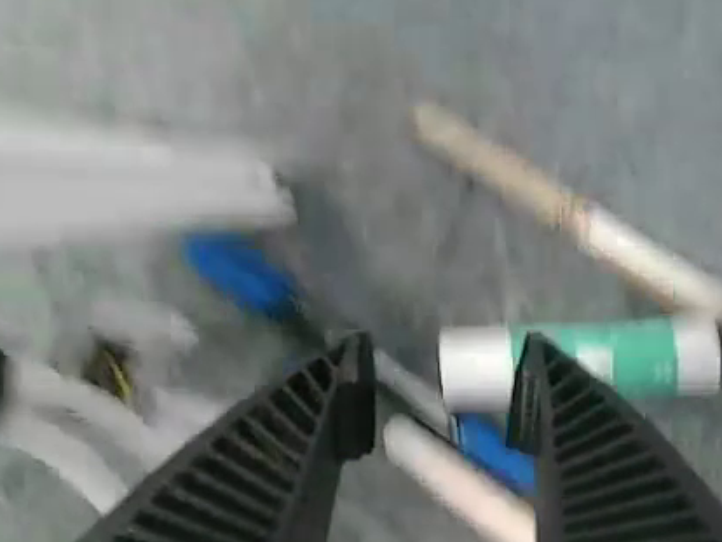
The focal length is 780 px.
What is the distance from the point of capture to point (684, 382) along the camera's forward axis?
9.18 inches

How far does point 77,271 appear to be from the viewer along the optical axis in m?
0.30

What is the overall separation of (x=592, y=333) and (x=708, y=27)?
0.13 metres

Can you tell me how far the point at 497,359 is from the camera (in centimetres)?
23.4

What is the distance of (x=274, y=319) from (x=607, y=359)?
0.368 ft

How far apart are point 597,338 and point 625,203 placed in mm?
55

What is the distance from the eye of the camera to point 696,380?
0.22 m

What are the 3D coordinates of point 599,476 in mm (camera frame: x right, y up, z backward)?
(29, -25, -95)

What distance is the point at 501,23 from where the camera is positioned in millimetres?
295

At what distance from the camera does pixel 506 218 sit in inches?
10.48

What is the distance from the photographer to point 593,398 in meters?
0.11

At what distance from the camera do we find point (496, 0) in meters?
0.30

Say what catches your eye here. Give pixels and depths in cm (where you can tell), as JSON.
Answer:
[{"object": "blue pen", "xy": [239, 272], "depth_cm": 27.6}, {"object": "slim beige pen", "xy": [579, 223], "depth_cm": 25.9}, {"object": "white stick", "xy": [457, 488], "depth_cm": 23.8}, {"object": "white-and-green cylinder", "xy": [583, 356]}]

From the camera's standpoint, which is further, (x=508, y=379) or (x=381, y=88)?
(x=381, y=88)

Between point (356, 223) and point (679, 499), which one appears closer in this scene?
point (679, 499)

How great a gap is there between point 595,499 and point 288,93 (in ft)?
0.80

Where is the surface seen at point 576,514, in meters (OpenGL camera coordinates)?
(0.025, -0.028, -0.091)

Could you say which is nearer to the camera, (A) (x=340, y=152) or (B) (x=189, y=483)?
(B) (x=189, y=483)
